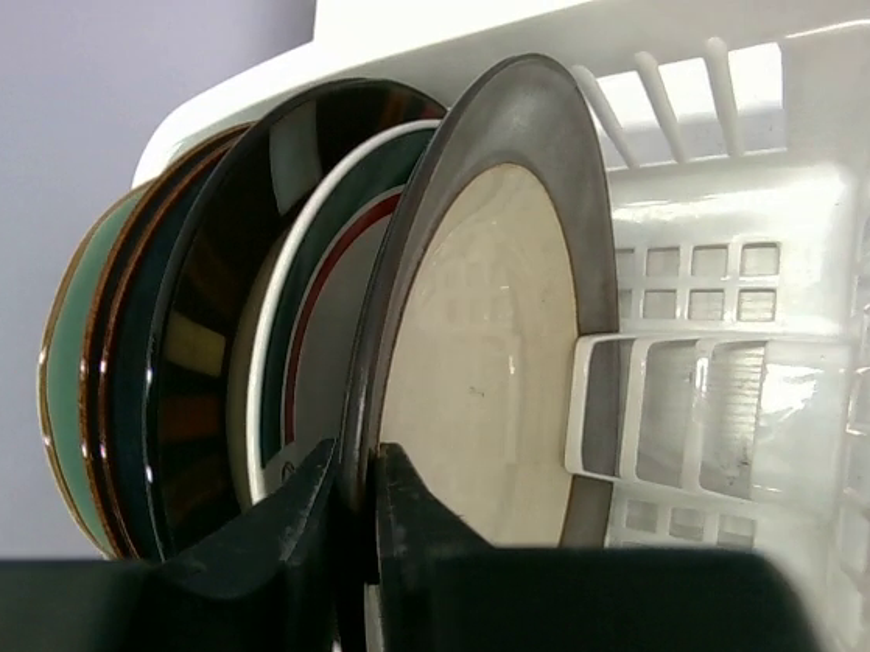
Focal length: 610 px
How far across, left or right, is the dish rack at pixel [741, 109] from the jaws? Right: 0.132 metres
Looking down the gripper's axis, how far ahead of the tips is the dish rack? Roughly 0.130 metres
